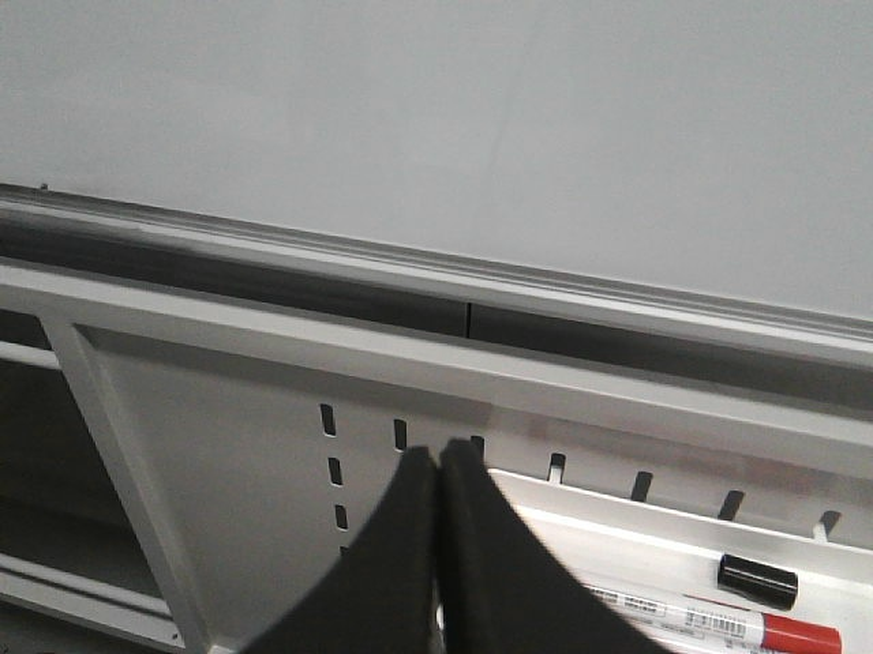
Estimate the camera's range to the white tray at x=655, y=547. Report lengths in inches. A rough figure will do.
13

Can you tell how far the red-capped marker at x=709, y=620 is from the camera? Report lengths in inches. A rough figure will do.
12

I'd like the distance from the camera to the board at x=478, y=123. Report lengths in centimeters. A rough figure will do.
23

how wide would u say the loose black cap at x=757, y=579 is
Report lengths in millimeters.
17

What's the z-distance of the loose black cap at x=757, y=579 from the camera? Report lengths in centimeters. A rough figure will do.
31

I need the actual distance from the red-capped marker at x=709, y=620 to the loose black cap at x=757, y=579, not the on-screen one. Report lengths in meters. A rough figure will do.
0.03

